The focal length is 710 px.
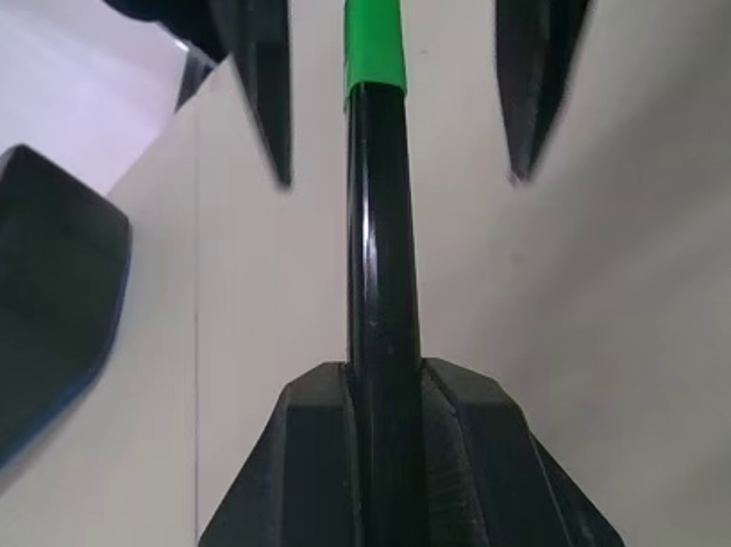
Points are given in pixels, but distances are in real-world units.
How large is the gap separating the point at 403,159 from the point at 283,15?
0.142ft

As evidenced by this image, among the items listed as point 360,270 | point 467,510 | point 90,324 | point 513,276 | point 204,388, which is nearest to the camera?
point 467,510

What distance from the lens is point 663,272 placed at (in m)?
0.204

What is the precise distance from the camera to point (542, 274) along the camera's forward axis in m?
0.235

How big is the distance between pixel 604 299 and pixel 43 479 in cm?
38.8

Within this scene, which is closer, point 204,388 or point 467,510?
point 467,510

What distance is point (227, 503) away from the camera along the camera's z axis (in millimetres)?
69

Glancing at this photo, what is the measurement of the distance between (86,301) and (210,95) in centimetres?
24.2

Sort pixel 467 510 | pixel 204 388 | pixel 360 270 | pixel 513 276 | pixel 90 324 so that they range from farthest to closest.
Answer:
pixel 90 324 → pixel 204 388 → pixel 513 276 → pixel 360 270 → pixel 467 510

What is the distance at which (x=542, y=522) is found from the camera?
0.064 meters

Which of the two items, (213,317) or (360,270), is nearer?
(360,270)

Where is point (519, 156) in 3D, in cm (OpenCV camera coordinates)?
(3.0, -2.3, 14.6)

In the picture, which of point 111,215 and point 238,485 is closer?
point 238,485

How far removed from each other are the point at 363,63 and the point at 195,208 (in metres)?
0.405

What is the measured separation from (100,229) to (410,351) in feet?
1.631

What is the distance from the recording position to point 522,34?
0.143 m

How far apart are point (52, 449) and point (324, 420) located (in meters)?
0.450

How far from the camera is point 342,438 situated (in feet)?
0.243

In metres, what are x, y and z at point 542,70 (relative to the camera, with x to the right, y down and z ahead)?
(0.033, -0.038, 0.139)

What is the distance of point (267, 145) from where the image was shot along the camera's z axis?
0.145m

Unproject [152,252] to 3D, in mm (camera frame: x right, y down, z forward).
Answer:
(-159, -15, 524)

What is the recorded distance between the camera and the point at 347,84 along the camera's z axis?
12.3 cm

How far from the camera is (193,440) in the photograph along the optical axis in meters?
0.338
